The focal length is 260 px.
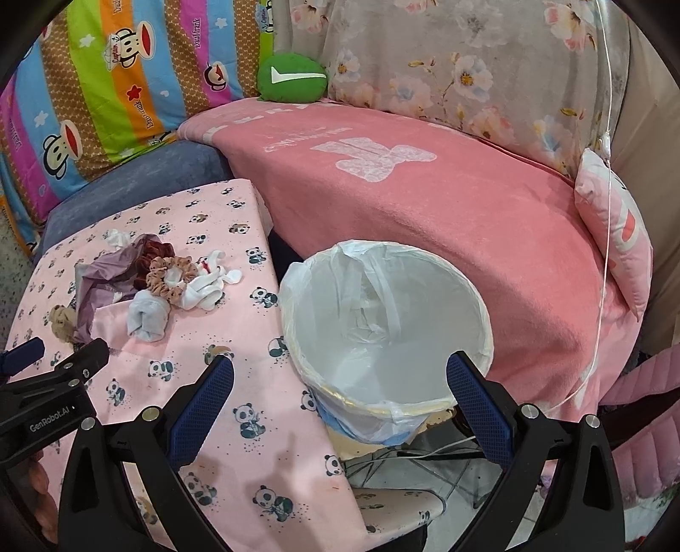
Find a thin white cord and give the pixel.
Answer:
[608,212]

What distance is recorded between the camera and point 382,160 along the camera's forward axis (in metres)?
0.52

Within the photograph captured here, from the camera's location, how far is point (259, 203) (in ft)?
2.00

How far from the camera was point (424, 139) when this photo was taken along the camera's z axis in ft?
2.19

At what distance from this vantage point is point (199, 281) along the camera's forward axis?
0.28 metres

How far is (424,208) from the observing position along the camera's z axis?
0.40 meters

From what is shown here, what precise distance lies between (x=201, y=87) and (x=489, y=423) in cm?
131.8

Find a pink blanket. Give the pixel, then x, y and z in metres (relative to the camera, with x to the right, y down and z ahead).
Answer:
[425,204], at (0.139, -0.135, 0.407)

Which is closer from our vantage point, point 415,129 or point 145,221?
point 145,221

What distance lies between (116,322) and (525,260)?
572mm

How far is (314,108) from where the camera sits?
884mm

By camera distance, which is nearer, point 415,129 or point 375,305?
point 375,305

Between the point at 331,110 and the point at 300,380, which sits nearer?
the point at 300,380

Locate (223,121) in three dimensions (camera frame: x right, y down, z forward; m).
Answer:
(-0.443, -0.617, 0.776)

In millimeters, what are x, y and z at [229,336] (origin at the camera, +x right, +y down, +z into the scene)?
(-124, 55, 270)

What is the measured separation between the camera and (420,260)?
0.37m

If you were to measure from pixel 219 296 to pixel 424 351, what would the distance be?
1.089 ft

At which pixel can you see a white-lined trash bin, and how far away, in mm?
(383, 331), 475 mm

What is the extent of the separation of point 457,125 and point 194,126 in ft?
3.40

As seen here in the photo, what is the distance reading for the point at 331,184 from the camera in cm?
45.9

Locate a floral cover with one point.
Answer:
(468, 68)
